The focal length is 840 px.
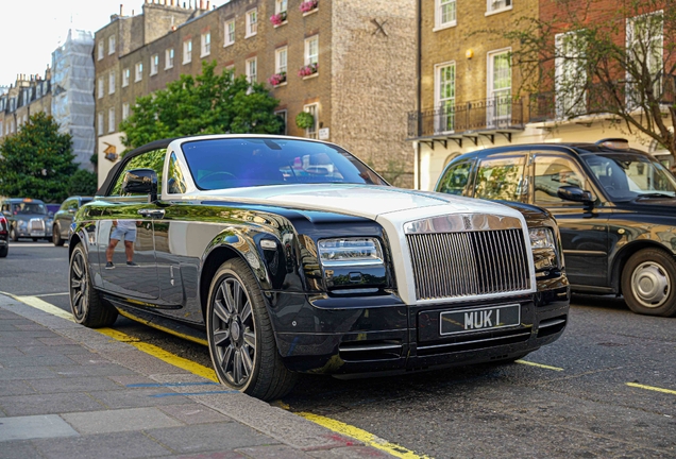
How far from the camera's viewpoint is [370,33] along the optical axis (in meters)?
36.3

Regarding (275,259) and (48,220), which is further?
(48,220)

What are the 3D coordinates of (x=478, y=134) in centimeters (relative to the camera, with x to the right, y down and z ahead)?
(478, -323, 2853)

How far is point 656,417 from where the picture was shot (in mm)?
4461

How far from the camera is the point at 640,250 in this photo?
9219 millimetres

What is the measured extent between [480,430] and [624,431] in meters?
0.71

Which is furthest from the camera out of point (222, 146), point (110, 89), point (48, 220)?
point (110, 89)

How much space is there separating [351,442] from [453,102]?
90.3 ft

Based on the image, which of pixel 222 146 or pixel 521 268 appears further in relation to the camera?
pixel 222 146

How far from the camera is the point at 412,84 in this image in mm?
38000

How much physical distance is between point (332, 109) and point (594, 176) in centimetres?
2586

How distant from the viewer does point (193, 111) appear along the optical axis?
3709 cm

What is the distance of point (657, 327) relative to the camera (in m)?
8.09

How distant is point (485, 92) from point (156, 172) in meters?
23.6

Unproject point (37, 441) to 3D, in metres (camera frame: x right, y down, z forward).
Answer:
(-1.25, 0.89, 3.51)

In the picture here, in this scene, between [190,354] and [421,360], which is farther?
[190,354]

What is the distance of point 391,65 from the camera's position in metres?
37.1

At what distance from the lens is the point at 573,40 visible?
16250 millimetres

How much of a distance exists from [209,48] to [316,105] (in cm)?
1145

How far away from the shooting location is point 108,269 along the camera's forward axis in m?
6.87

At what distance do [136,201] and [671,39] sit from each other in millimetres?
12763

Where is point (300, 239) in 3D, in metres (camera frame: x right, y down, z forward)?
(-0.20, 0.05, 4.38)

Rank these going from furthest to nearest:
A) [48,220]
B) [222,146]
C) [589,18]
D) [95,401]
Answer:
[48,220], [589,18], [222,146], [95,401]
